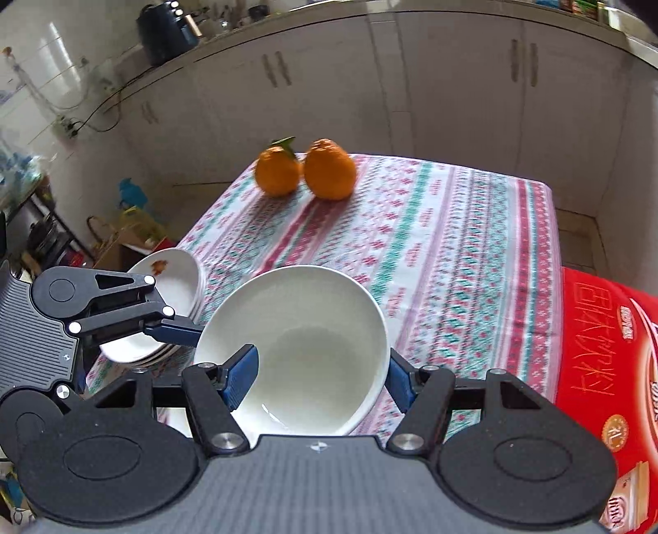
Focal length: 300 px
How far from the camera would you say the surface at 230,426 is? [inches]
2.4 in
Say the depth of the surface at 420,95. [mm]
809 mm
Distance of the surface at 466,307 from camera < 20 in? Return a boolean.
true
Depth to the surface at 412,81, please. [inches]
30.8 in
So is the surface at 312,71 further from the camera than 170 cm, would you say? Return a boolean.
false
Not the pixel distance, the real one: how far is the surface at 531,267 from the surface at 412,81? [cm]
78.5 cm
